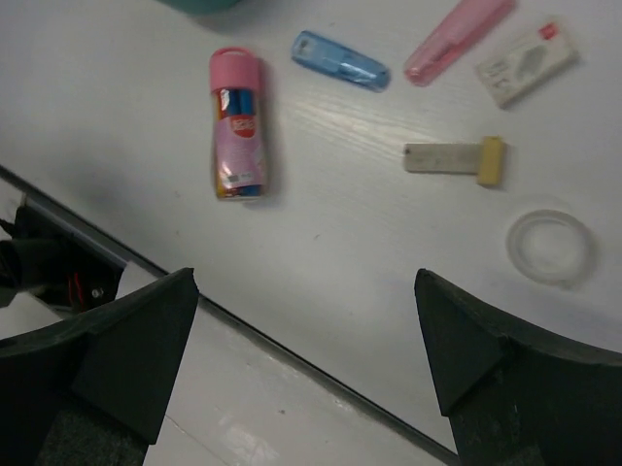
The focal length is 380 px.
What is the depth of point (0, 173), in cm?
52.7
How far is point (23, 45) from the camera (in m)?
0.49
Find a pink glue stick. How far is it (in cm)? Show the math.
Pixel: (471, 19)
Edge pixels: (444, 20), (470, 48)
Size in pixels = √((470 − 444)² + (48 − 20)²) = 38 px
Actual size ≈ 2.7 cm
Distance from the camera = focal length × actual size ÷ size in pixels = 380 × 2.7 ÷ 38 = 27.0 cm
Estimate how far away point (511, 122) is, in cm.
26.7
